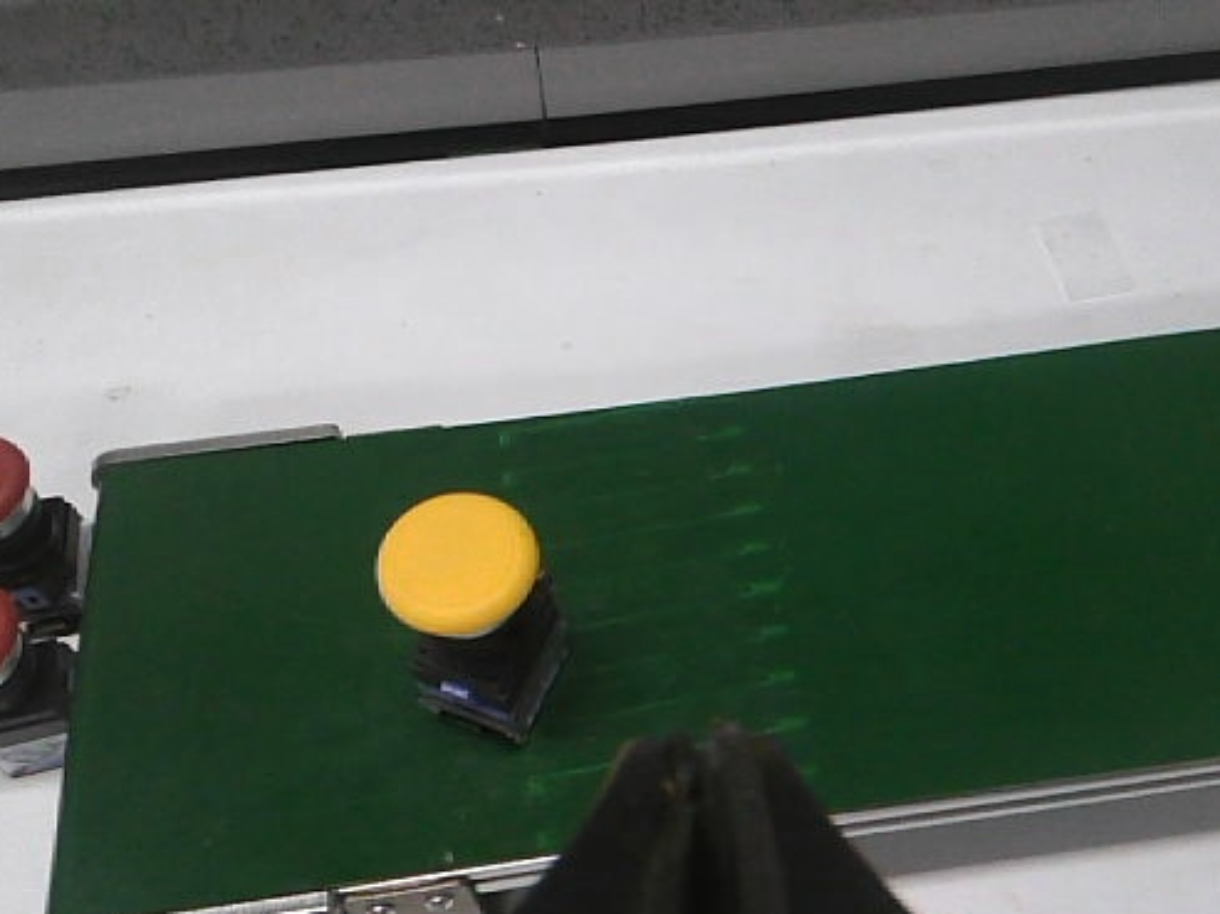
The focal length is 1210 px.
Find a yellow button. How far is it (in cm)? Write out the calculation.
Pixel: (461, 556)
Edge pixels: (377, 564), (538, 564)
Apparent size = 538 - 377 = 161 px
Physical size ≈ 3.8 cm
Depth = focal length × physical size / apparent size = 1210 × 3.8 / 161 = 28.6 cm
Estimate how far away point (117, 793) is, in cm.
33.3
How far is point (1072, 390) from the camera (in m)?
0.401
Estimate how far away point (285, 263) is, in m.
0.523
